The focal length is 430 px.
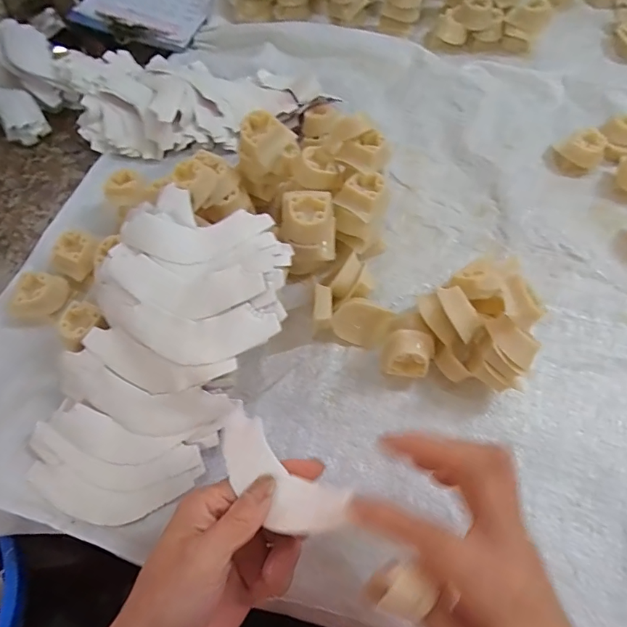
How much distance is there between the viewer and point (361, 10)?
22.42 inches

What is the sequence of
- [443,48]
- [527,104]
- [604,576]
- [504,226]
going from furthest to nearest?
1. [443,48]
2. [527,104]
3. [504,226]
4. [604,576]

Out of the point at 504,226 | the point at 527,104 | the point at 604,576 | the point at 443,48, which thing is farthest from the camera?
the point at 443,48

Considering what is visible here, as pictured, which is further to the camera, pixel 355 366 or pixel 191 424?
pixel 355 366

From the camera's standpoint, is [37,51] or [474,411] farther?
[37,51]

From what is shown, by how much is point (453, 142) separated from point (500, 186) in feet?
0.268

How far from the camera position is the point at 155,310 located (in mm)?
306

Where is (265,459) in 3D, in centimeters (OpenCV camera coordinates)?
(-2.7, 8.4, 24.9)

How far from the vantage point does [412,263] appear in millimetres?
410

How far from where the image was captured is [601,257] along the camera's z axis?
408mm

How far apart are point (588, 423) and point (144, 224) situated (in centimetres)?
37.5

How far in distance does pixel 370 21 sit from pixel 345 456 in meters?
0.603

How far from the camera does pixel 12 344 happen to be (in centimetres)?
36.9

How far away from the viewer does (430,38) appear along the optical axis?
0.586 meters

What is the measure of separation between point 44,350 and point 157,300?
0.129 m

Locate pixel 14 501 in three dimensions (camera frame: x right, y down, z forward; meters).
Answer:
(-0.220, 0.139, 0.319)

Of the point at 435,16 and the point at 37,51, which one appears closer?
the point at 37,51

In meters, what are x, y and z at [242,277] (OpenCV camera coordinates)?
(-0.049, -0.025, 0.302)

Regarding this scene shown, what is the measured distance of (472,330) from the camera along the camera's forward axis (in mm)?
320

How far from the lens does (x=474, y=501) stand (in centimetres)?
19.9

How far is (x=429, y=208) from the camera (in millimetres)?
449

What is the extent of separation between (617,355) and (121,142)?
531 millimetres

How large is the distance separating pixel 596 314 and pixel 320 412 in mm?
259
